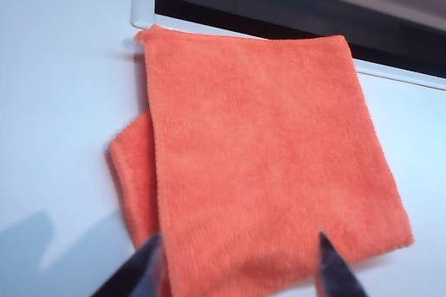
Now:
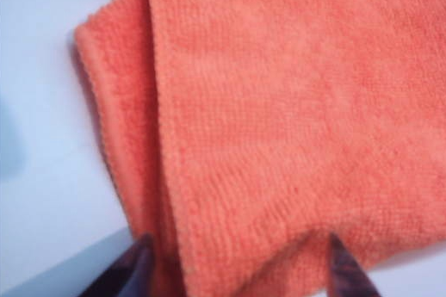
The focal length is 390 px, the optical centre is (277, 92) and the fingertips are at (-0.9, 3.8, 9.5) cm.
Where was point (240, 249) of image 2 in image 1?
[203, 272]
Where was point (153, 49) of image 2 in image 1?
[155, 152]
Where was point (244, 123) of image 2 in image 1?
[209, 195]
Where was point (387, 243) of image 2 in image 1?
[298, 268]
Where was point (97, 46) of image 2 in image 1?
[122, 153]
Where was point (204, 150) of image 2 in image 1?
[184, 214]
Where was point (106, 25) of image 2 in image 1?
[127, 140]
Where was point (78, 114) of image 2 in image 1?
[110, 194]
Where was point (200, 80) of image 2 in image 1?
[182, 170]
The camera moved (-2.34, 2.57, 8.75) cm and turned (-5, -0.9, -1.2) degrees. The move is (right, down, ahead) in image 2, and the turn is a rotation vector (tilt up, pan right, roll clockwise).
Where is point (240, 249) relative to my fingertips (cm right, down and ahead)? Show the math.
Same point in image 1: (203, 272)
Lens distortion: small
Without the rotation = (203, 272) rotated by (5, 0.9, 1.2) degrees = (209, 230)
Disparity in x = 209 - 240 = -31 px
Pixels from centre = 209 - 277 = -68 px
Depth = (focal length × move right - pixels from centre × move ahead) / disparity = (390 × (-2.34) - (-68) × 8.75) / (-31) = (-912.6 - (-595)) / (-31) = -317.6 / (-31) = 10.2 cm
Right of the camera = (x - centre x) × depth / focal length = (240 - 277) × 10.2 / 390 = -1.0 cm
Down from the camera = (y - centre y) × depth / focal length = (249 - 92) × 10.2 / 390 = 4.1 cm
From the fingertips = (right, down, depth) - fingertips = (-1.0, 4.1, 10.2) - (-0.9, 3.8, 9.5) = (-0.1, 0.3, 0.7) cm
Between the fingers? maybe
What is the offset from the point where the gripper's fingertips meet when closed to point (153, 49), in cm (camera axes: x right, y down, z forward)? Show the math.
Same point in image 1: (155, 152)
Lens distortion: small
Without the rotation = (155, 152) rotated by (5, 0.9, 1.2) degrees = (162, 115)
Disparity in y = 115 - 49 = 66 px
Pixels from centre = 115 - 92 = 23 px
Depth = (focal length × move down - pixels from centre × move ahead) / disparity = (390 × 2.57 - 23 × 8.75) / 66 = (1002.3 - 201.25) / 66 = 801.05 / 66 = 12.1 cm
Right of the camera = (x - centre x) × depth / focal length = (153 - 277) × 12.1 / 390 = -3.8 cm
Down from the camera = (y - centre y) × depth / focal length = (49 - 92) × 12.1 / 390 = -1.3 cm
From the fingertips = (right, down, depth) - fingertips = (-3.8, -1.3, 12.1) - (-0.9, 3.8, 9.5) = (-2.9, -5.1, 2.6) cm
Between the fingers? no
